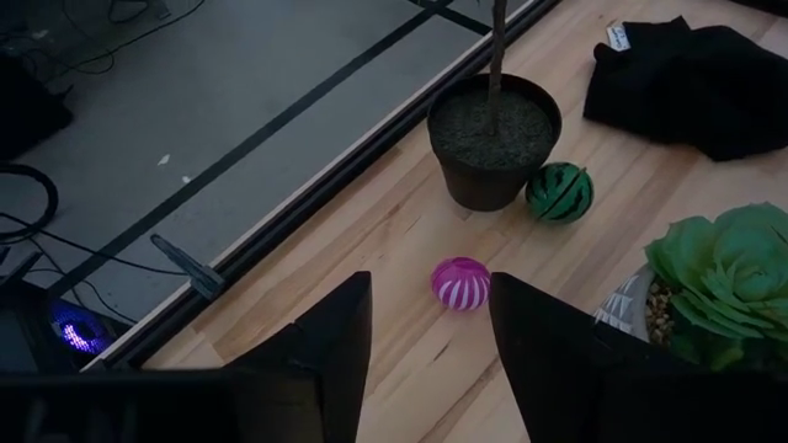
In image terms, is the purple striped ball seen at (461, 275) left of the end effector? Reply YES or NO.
NO.
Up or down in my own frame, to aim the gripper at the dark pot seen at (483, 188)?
Down.
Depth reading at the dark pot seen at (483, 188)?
Approx. 37.5 centimetres.
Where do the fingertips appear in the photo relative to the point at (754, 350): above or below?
Above.
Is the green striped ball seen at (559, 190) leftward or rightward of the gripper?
Right.
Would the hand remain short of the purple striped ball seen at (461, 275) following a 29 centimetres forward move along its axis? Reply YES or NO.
NO.
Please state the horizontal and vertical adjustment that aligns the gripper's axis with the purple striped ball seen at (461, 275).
Right: 4.5 centimetres and down: 10.3 centimetres.
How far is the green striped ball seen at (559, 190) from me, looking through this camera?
Approx. 36.9 centimetres.
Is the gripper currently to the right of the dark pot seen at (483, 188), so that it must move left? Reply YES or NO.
NO.
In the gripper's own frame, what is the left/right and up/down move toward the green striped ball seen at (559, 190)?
Right: 14.0 centimetres and down: 4.0 centimetres.
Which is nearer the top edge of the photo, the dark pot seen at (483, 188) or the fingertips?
The dark pot seen at (483, 188).
